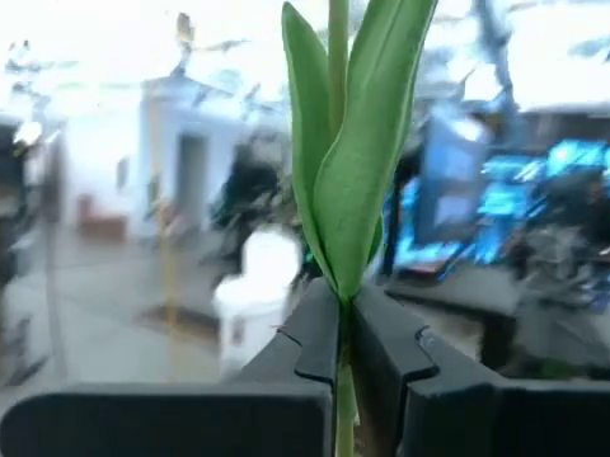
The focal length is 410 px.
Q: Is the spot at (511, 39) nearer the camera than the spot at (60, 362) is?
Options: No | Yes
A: No
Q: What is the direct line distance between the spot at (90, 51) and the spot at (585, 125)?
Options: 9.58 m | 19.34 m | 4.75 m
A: 4.75 m
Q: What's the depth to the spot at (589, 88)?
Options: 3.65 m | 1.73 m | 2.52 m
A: 3.65 m
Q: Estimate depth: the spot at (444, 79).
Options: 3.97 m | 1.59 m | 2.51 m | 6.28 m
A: 3.97 m
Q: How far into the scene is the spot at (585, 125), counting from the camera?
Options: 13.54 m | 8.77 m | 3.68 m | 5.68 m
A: 3.68 m
